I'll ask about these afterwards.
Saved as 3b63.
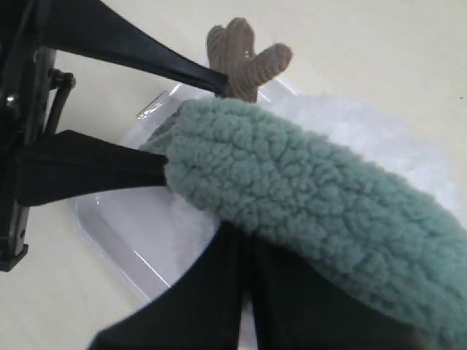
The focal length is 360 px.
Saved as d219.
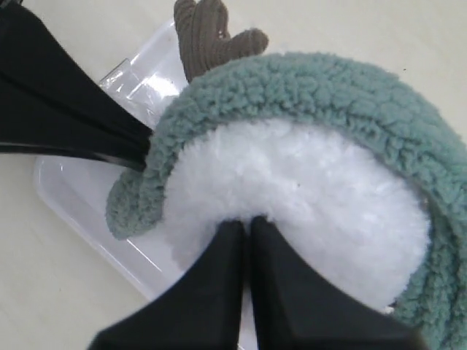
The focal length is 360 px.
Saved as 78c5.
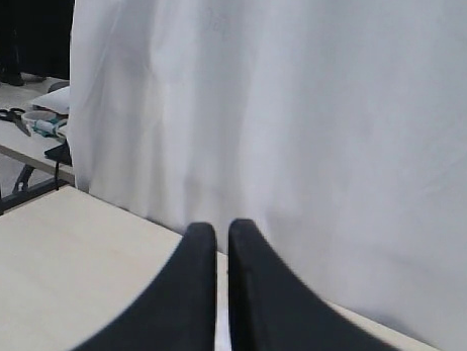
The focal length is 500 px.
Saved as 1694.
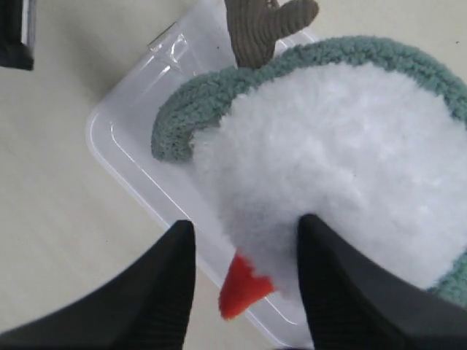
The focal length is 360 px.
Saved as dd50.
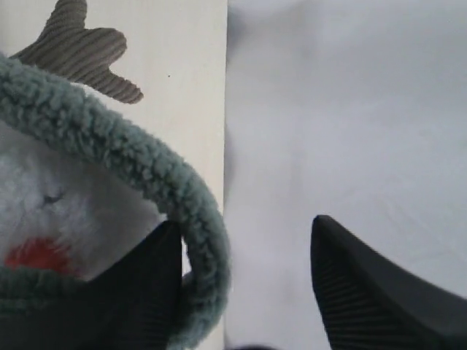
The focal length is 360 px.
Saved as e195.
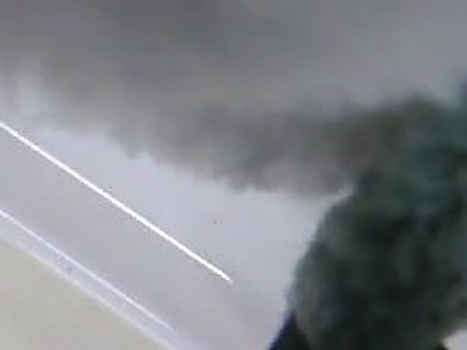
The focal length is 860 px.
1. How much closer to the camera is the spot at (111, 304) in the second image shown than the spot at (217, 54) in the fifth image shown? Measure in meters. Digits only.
0.203
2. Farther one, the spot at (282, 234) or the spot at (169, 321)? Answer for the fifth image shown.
spot at (282, 234)
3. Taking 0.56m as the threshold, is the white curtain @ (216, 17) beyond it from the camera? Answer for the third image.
Yes.
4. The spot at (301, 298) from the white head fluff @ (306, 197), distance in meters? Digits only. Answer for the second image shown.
0.048
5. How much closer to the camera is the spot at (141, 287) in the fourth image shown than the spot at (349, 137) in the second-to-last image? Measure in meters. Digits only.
0.366
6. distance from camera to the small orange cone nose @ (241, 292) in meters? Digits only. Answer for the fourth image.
0.137
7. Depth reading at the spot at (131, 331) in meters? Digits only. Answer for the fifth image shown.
0.070
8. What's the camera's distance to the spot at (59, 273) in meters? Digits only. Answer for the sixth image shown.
0.208
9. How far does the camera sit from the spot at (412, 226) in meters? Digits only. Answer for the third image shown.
0.745
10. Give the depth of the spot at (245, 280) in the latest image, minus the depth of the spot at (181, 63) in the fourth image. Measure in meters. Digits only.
-0.108
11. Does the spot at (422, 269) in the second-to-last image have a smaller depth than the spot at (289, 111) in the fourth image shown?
No.
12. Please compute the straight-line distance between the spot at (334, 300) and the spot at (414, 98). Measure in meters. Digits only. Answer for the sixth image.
0.082
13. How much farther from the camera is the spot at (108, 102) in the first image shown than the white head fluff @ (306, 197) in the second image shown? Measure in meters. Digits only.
0.184
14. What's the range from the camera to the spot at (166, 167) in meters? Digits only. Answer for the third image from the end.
0.304
